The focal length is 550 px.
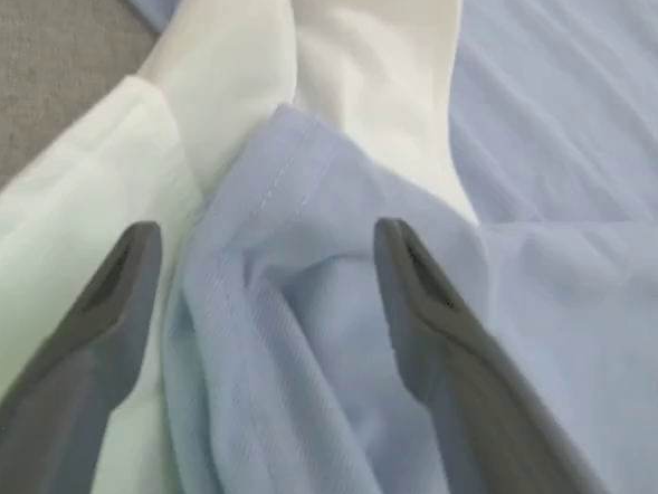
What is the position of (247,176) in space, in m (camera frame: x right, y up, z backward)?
(-0.018, 0.016, -0.119)

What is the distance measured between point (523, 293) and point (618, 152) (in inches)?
4.65

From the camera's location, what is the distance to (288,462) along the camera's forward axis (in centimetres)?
11.3

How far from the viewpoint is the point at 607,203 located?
9.68 inches

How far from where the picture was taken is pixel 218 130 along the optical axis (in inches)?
5.00

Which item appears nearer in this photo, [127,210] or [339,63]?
[127,210]

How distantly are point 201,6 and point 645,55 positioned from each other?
12.16 inches

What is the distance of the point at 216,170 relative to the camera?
0.430 ft

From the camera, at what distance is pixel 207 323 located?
0.12 metres

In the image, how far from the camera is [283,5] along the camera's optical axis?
12.4cm

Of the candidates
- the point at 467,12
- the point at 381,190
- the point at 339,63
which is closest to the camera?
the point at 381,190

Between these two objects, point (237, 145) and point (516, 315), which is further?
point (516, 315)

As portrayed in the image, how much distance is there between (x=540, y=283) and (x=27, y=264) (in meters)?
0.17

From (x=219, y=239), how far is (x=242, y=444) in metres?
0.04

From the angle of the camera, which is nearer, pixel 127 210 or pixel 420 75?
pixel 127 210

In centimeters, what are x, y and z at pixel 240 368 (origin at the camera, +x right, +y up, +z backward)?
(-1.8, -2.5, -11.5)

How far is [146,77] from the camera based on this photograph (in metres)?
0.12

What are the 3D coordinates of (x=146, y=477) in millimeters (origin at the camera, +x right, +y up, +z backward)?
(-39, -50, -118)

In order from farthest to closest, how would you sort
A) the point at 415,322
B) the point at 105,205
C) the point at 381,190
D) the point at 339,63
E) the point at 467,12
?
the point at 467,12
the point at 339,63
the point at 381,190
the point at 105,205
the point at 415,322

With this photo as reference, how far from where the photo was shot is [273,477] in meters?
0.11

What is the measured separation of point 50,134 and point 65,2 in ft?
0.14

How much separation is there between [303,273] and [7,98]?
0.09 m

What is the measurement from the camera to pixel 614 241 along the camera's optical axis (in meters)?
0.23
